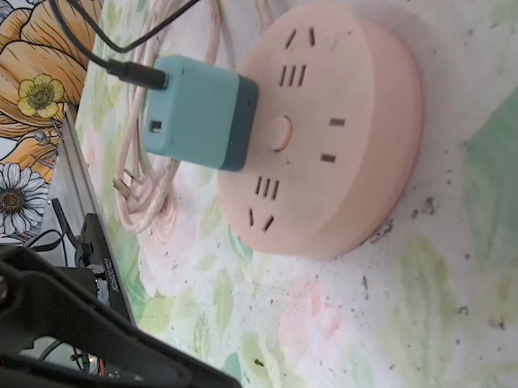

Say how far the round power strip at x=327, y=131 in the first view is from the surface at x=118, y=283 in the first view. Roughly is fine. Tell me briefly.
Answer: Best guess: 302 mm.
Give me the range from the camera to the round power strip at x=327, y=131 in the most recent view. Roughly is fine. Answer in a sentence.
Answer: I'd say 188 mm.
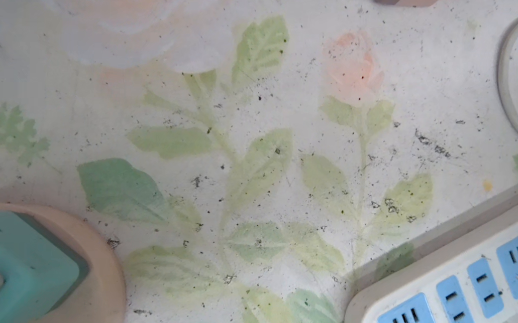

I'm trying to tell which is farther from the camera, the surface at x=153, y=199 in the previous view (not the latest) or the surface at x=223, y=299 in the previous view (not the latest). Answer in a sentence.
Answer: That's the surface at x=153, y=199 in the previous view (not the latest).
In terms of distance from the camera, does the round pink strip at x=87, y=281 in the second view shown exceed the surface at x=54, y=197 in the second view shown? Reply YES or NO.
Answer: NO
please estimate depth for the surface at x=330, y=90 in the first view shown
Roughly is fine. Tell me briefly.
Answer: About 190 mm.
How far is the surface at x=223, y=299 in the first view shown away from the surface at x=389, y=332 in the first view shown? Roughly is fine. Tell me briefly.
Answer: Just about 122 mm.
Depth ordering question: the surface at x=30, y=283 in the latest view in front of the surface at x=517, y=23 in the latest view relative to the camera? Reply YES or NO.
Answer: YES
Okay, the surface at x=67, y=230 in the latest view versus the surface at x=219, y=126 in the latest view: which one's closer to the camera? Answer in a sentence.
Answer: It looks like the surface at x=67, y=230 in the latest view is nearer.
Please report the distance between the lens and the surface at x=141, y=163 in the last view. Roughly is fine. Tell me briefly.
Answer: Estimated at 217 mm.
